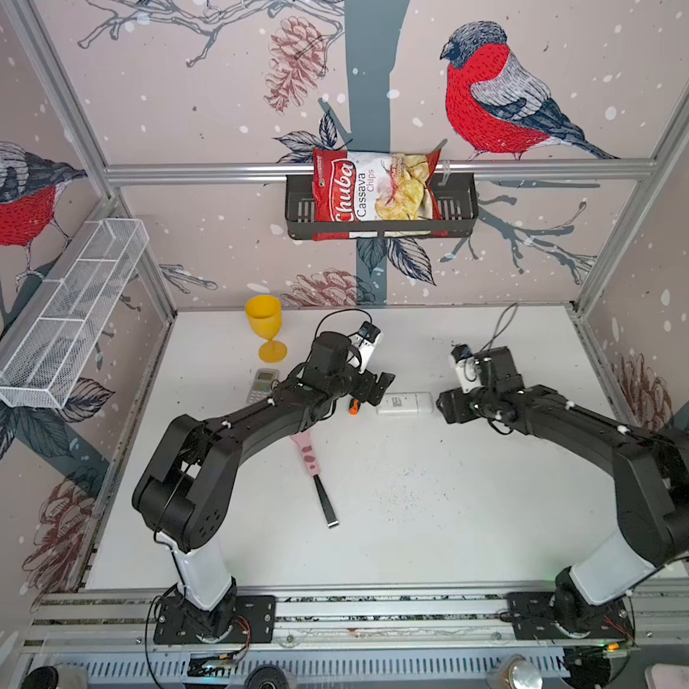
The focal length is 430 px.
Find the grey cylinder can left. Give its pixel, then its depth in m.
(54, 684), 0.614 m
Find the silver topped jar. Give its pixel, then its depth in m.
(515, 681), 0.601 m
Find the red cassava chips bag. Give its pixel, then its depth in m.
(348, 183), 0.884 m
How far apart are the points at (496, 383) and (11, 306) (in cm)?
83.0
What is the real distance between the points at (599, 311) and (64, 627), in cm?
143.8
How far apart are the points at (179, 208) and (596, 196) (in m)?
0.98
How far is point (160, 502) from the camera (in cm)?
48.5
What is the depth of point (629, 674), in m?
0.70
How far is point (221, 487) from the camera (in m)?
0.49
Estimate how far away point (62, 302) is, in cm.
78.8
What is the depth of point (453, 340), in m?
1.17
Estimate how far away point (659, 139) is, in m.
0.91
